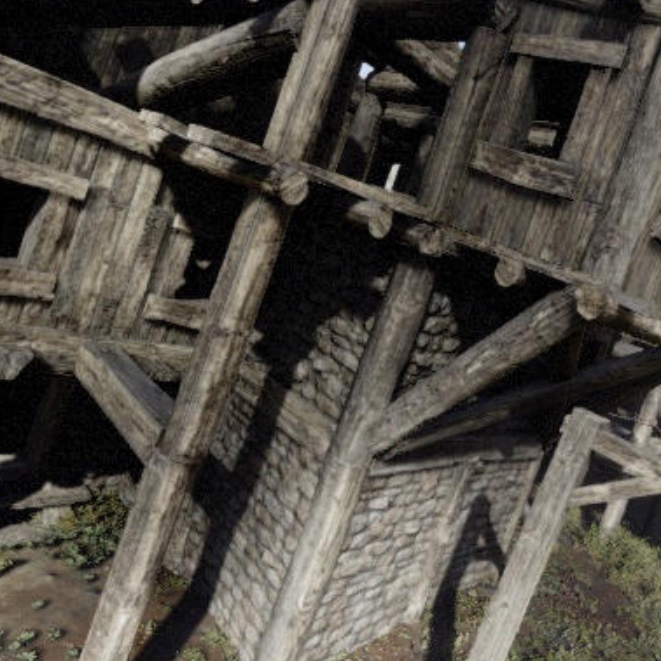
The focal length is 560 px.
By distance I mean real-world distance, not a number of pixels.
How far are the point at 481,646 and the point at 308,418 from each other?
3221 mm

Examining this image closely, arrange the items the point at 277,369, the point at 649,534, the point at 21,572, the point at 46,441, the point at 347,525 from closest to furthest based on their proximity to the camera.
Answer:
the point at 347,525 → the point at 277,369 → the point at 21,572 → the point at 46,441 → the point at 649,534

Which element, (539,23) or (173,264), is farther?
(173,264)

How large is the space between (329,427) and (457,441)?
7.14 feet

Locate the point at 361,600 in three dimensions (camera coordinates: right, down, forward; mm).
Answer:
(474, 3757, 7923)

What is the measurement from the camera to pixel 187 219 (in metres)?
7.23

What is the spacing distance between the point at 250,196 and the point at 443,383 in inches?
111

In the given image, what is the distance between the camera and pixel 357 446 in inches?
267

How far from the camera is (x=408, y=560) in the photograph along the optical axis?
8.42m

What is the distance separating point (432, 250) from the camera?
618 centimetres

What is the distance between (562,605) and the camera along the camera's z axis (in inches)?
396

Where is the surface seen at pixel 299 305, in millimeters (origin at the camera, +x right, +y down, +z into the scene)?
(-379, -365, 7869)

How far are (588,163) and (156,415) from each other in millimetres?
4896

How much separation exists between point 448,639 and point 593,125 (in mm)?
7634

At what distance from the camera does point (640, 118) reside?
4.79 meters

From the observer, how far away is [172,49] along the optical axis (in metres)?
10.9

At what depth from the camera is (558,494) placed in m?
5.30

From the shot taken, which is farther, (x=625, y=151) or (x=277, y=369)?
(x=277, y=369)

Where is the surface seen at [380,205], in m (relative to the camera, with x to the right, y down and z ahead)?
(0.51, -1.22, 5.35)

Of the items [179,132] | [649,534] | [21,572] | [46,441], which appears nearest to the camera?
[179,132]

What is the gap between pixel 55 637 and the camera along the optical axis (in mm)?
7763

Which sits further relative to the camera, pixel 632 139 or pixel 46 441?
pixel 46 441

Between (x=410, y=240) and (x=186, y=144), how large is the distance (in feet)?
8.36
